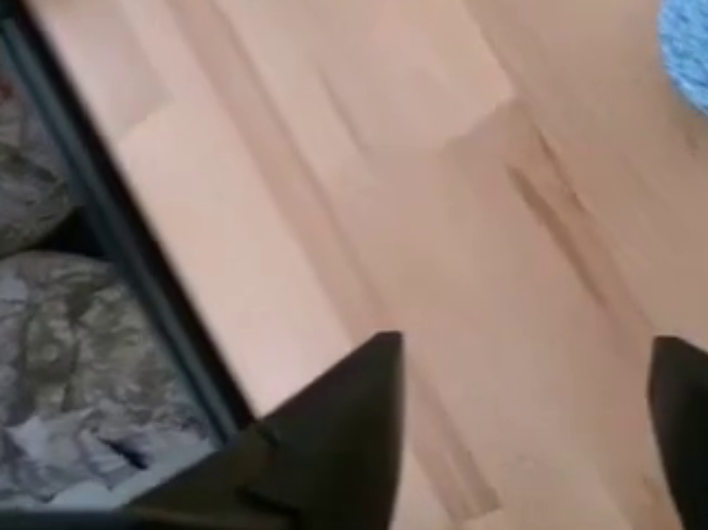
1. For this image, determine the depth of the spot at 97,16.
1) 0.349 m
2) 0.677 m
1) 0.349 m
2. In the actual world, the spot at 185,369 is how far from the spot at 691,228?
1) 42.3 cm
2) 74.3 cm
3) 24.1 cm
3) 24.1 cm
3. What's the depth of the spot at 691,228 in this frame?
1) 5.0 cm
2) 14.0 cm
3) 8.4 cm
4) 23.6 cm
4) 23.6 cm
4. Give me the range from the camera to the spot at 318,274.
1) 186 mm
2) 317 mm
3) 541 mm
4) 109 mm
2) 317 mm
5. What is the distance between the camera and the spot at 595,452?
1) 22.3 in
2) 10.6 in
2) 10.6 in
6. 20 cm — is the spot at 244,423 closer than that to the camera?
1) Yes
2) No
2) No
